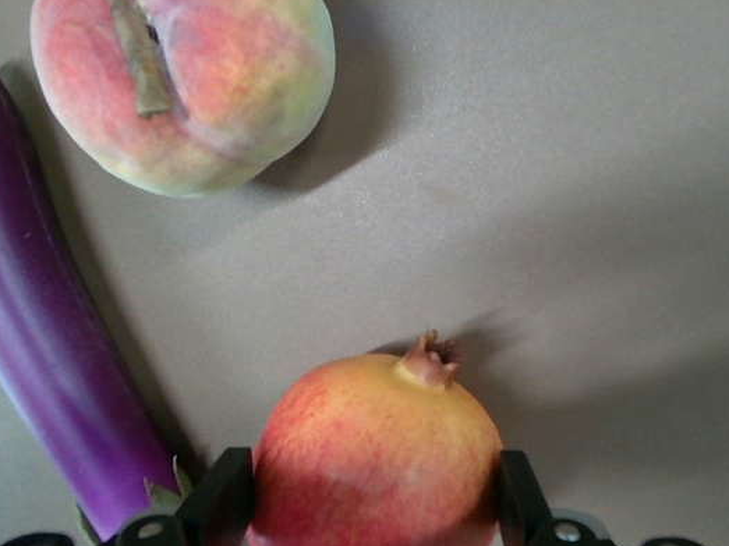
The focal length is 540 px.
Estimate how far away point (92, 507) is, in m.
0.20
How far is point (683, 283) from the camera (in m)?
0.17
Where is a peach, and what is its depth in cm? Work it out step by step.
Location: (233, 7)
Edges: (36, 67), (333, 67)
Span in pixels = 333 - 36 = 297 px
Real span ≈ 7.6 cm
Distance from the camera = focal length · real span / span in pixels = 540 · 7.6 / 297 = 13.8 cm
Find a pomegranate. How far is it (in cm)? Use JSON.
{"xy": [375, 454], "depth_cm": 13.7}
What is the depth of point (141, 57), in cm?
13.3
